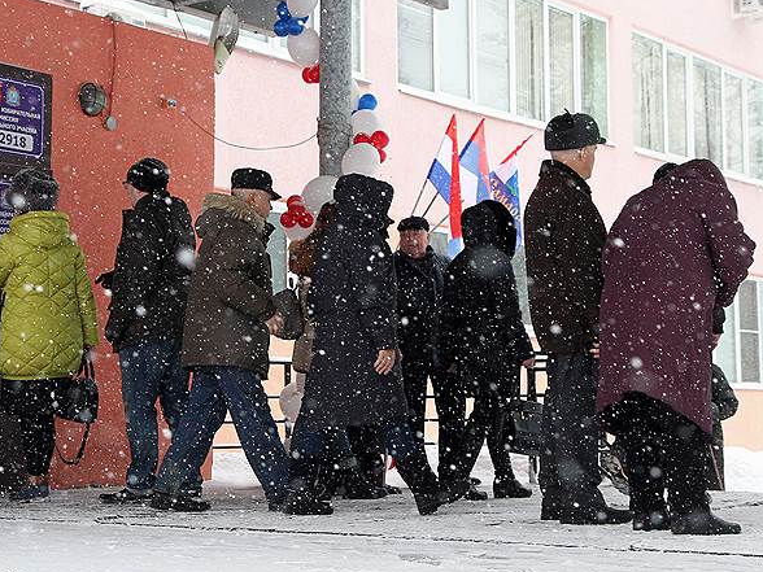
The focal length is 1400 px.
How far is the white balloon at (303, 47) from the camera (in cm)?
882.8
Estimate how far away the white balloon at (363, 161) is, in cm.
786.7
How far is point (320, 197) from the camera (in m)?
7.930
